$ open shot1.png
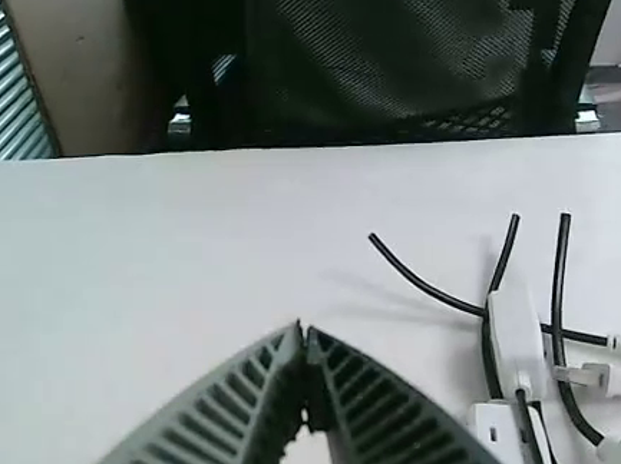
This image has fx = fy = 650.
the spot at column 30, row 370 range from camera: 27.4 cm.
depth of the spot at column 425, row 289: 29.0 cm.
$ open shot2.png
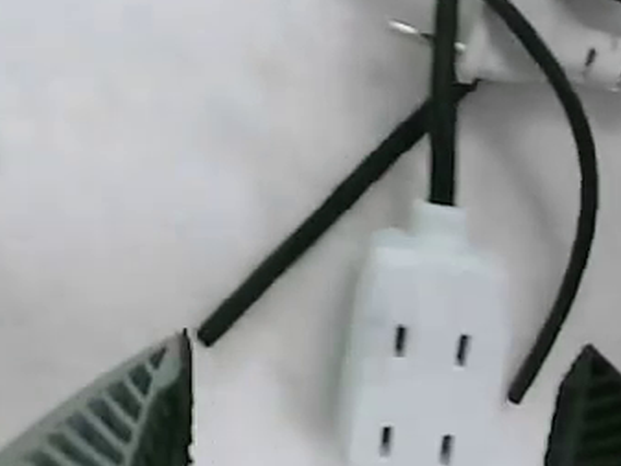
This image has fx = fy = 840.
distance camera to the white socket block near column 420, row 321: 16.6 cm.
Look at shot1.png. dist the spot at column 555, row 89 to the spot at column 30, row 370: 50.7 cm.
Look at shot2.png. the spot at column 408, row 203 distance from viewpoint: 17.0 cm.
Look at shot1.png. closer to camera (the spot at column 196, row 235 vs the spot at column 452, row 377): The spot at column 452, row 377.
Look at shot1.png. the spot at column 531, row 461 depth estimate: 22.8 cm.
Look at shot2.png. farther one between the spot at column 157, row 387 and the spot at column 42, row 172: The spot at column 42, row 172.
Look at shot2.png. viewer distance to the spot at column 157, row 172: 16.7 cm.
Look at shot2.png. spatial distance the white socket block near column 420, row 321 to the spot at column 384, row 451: 2.9 cm.
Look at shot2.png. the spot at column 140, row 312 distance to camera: 17.4 cm.
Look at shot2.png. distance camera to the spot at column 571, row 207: 17.0 cm.
